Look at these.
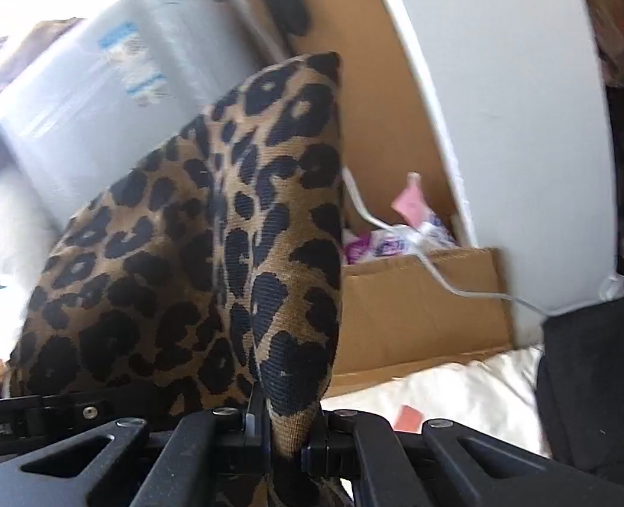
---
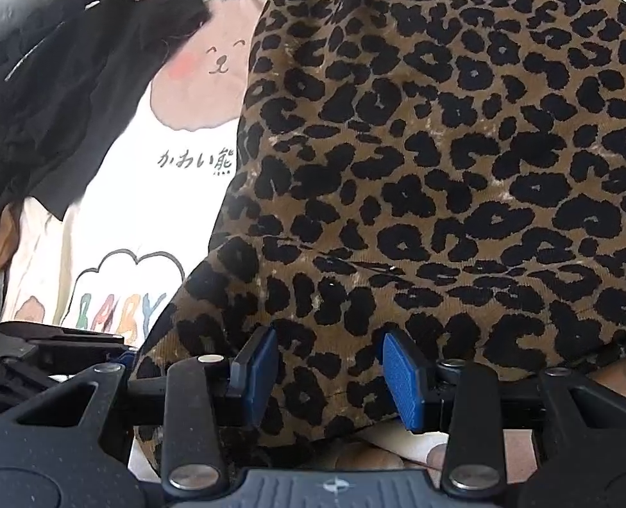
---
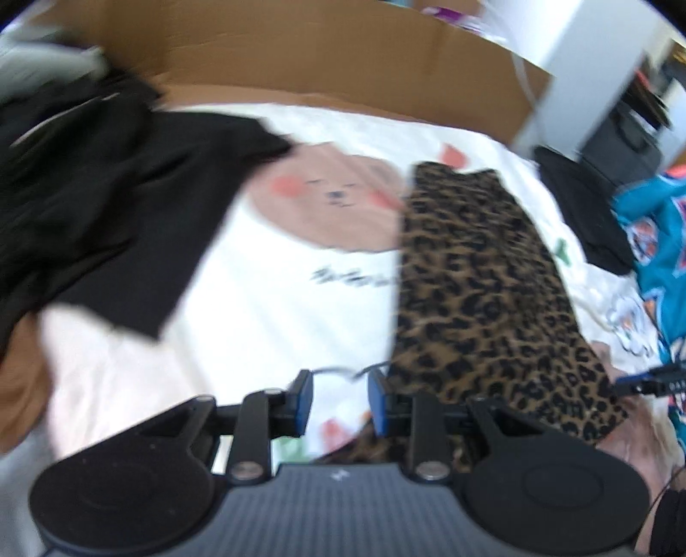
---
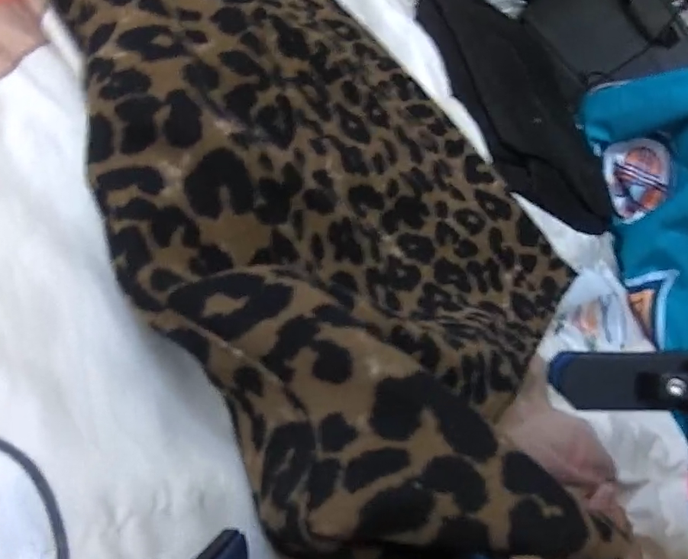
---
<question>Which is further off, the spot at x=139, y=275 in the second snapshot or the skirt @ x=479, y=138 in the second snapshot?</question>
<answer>The spot at x=139, y=275 in the second snapshot, it's more distant.</answer>
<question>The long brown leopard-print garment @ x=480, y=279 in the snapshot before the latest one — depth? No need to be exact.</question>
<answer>About 12 in.</answer>
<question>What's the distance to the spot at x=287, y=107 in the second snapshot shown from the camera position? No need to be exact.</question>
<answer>The depth is 12 in.</answer>
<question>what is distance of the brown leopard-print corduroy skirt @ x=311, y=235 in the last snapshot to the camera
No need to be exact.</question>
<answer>I'd say 10 in.</answer>
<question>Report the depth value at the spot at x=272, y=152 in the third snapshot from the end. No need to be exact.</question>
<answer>Looks like 11 in.</answer>
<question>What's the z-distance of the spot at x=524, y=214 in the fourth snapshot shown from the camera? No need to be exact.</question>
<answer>That's 16 in.</answer>
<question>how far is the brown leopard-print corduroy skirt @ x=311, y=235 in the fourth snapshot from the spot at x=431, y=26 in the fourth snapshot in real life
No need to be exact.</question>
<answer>It's about 14 in.</answer>
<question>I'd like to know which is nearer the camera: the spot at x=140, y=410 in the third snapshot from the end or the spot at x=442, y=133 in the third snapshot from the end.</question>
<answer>The nearer one is the spot at x=140, y=410 in the third snapshot from the end.</answer>
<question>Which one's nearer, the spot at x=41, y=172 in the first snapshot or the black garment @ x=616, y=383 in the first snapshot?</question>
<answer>The black garment @ x=616, y=383 in the first snapshot is closer to the camera.</answer>
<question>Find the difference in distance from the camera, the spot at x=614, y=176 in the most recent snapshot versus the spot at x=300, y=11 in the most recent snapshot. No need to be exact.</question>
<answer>Roughly 12 in farther from the camera.</answer>
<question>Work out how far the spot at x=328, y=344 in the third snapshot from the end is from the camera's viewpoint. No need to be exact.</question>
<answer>I'd estimate 9 in.</answer>
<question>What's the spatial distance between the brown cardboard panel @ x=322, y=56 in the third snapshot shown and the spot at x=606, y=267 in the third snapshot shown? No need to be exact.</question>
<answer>~26 in</answer>
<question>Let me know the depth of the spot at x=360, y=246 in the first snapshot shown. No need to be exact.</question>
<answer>About 29 in.</answer>
